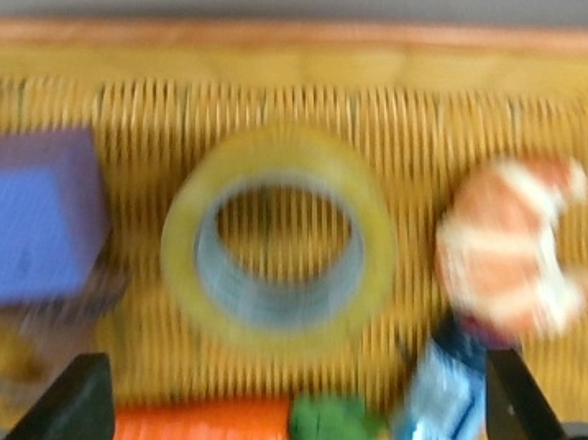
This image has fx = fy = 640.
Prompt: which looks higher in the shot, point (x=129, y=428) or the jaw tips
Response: The jaw tips

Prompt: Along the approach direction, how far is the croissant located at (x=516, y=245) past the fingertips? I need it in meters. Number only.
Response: 0.134

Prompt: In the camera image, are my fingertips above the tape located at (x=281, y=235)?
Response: No

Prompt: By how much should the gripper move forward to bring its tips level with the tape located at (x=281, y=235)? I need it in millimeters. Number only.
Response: 165

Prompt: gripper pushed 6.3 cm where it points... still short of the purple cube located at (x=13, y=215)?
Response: Yes

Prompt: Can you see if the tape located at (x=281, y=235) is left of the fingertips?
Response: Yes

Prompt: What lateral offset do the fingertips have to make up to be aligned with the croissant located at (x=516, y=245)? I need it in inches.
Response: right by 3.7

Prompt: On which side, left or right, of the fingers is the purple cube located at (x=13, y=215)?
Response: left

